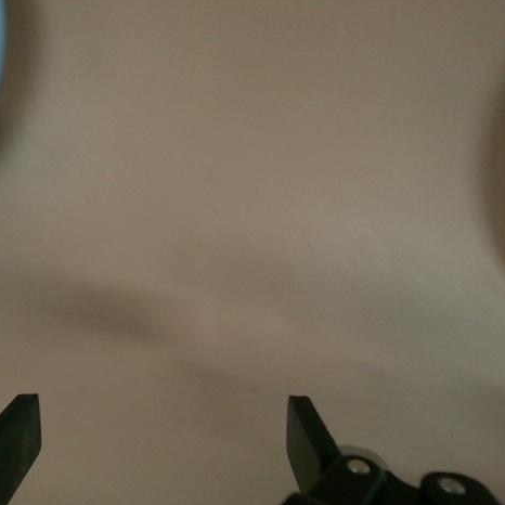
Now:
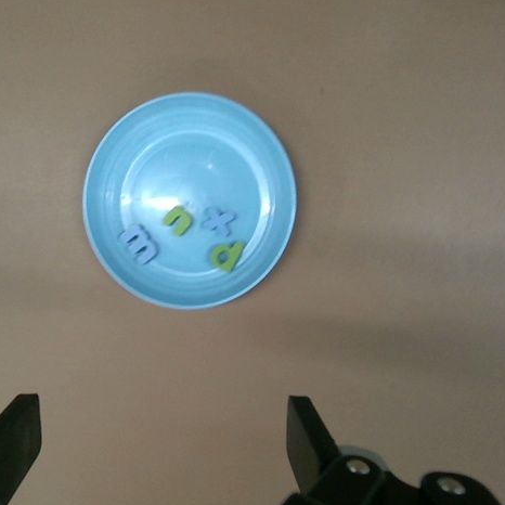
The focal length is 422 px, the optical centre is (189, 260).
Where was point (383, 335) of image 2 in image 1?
[136, 325]
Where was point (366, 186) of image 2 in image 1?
[148, 67]
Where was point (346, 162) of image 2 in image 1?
[120, 14]
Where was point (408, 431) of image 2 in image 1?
[153, 482]
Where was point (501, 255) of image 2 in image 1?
[336, 227]
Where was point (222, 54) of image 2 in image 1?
out of view
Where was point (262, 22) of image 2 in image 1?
out of view
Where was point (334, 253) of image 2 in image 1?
[77, 172]
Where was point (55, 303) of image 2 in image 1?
out of view
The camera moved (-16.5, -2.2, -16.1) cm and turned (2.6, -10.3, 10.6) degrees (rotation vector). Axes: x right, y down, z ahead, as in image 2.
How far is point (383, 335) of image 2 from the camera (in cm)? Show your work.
Match in image 1: (136, 325)
Lens distortion: small
Without the rotation = (136, 325) rotated by (-2.6, 10.3, -10.6) degrees = (226, 346)
Shift in x = 226 - 383 = -157 px
Pixels from centre = 226 - 189 = 37 px
Depth = (focal length × move right - pixels from centre × move ahead) / shift = (422 × (-16.5) - 37 × (-16.1)) / (-157) = (-6963 - (-595.7)) / (-157) = -6367.3 / (-157) = 40.6 cm
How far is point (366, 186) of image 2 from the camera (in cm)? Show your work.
Match in image 1: (148, 67)
Lens distortion: small
Without the rotation = (148, 67) rotated by (-2.6, 10.3, -10.6) degrees = (192, 95)
Shift in x = 192 - 366 = -174 px
Pixels from centre = 192 - 189 = 3 px
Depth = (focal length × move right - pixels from centre × move ahead) / shift = (422 × (-16.5) - 3 × (-16.1)) / (-174) = (-6963 - (-48.3)) / (-174) = -6914.7 / (-174) = 39.7 cm
